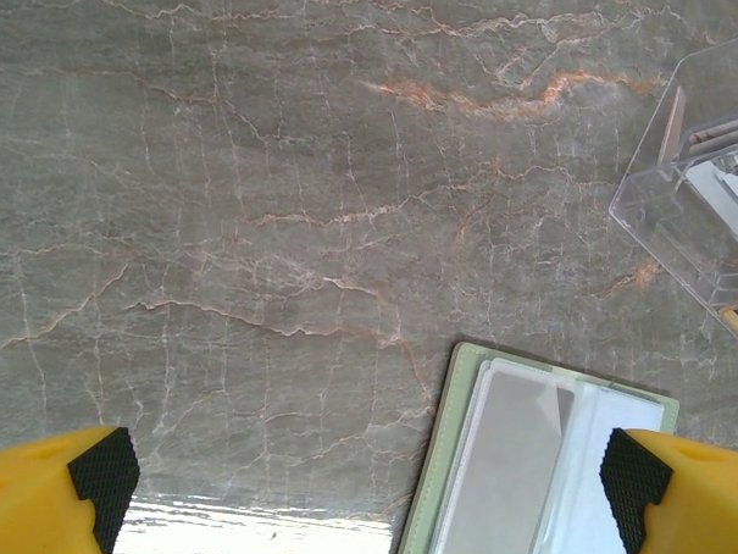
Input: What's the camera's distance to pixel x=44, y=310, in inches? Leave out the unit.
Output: 5.8
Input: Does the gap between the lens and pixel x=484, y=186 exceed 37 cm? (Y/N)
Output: N
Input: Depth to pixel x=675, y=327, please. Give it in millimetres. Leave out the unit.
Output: 277
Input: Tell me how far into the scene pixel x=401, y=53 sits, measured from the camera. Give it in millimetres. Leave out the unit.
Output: 194
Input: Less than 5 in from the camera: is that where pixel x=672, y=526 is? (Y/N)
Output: Y
